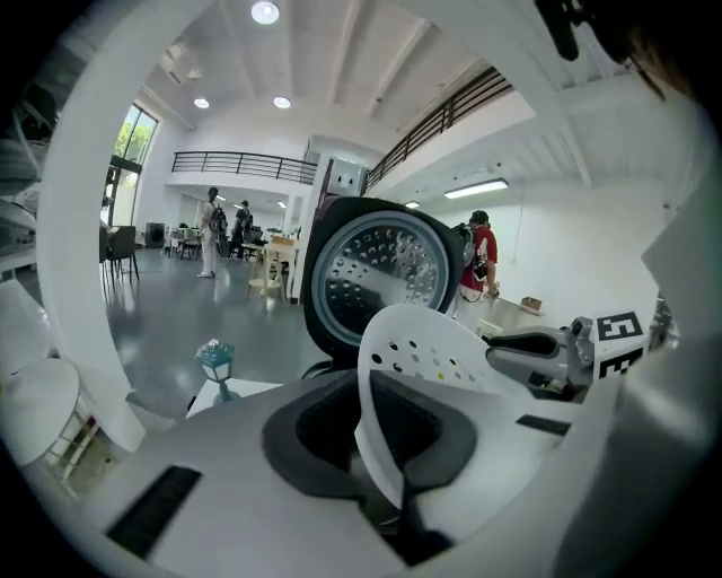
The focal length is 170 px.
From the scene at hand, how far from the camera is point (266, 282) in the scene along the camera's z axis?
196.3 centimetres

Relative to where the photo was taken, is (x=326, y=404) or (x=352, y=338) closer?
(x=326, y=404)

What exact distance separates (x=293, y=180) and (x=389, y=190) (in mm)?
3230

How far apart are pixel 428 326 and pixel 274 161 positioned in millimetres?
6303

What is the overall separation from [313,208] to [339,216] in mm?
2127

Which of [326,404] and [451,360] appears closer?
[326,404]

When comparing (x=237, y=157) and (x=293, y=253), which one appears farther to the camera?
(x=237, y=157)

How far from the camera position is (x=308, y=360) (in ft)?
4.376

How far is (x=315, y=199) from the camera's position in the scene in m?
2.028

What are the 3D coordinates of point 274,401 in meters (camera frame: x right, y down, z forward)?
(-0.041, 0.054, 0.067)

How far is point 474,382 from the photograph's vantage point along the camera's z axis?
153mm

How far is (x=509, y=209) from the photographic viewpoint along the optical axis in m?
2.006

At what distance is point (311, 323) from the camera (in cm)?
25.2

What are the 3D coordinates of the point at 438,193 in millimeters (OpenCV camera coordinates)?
(1676, -2042, 3232)

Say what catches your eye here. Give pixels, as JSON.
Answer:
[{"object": "tray", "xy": [434, 350]}]

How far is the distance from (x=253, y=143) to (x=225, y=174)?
129.7 cm

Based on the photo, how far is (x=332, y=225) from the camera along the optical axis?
8.27 inches

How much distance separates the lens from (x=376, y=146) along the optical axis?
15.768ft
